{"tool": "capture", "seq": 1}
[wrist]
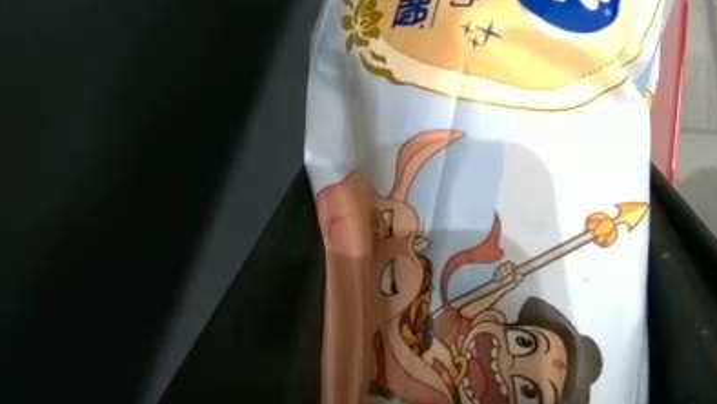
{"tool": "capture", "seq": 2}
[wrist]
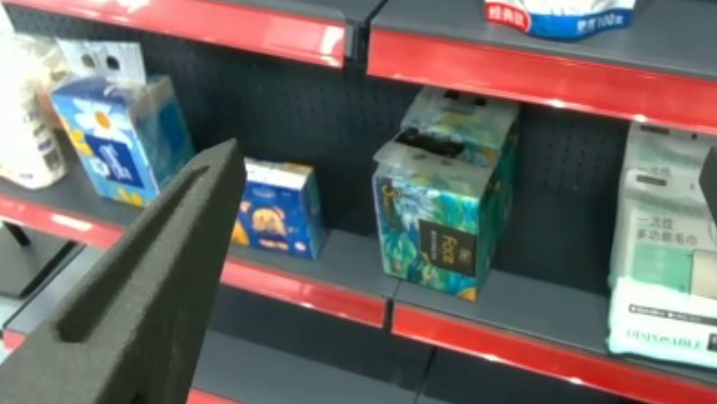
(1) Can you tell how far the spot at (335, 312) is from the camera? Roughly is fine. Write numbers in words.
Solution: Seventy-eight centimetres.
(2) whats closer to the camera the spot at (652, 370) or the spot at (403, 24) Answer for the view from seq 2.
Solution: The spot at (403, 24).
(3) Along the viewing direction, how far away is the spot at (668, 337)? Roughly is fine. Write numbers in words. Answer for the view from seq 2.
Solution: Sixty-six centimetres.
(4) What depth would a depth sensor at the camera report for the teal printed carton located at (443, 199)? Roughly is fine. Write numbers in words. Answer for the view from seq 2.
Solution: Sixty-five centimetres.
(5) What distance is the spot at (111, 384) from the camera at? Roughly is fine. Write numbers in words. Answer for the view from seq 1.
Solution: Twenty-two centimetres.
